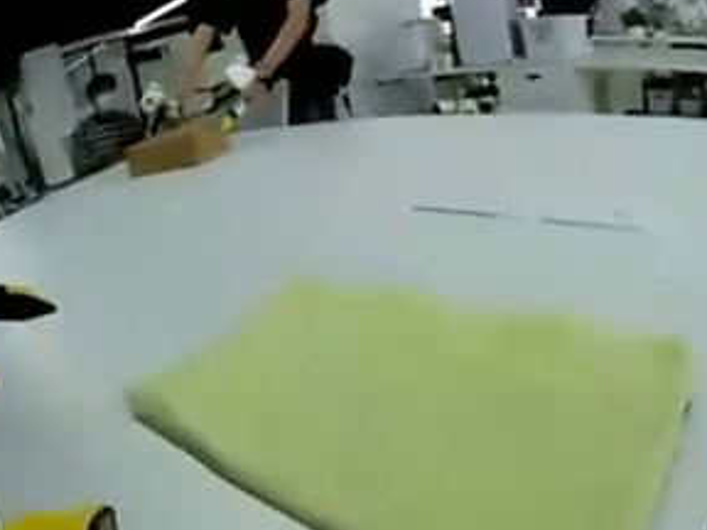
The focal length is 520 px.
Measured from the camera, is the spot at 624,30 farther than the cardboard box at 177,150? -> yes
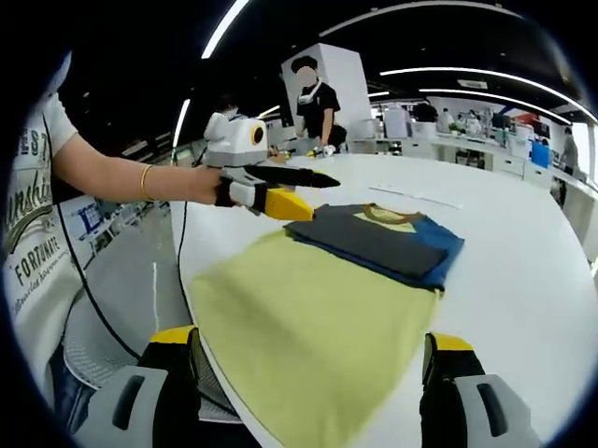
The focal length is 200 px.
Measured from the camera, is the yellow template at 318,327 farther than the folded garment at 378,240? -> no
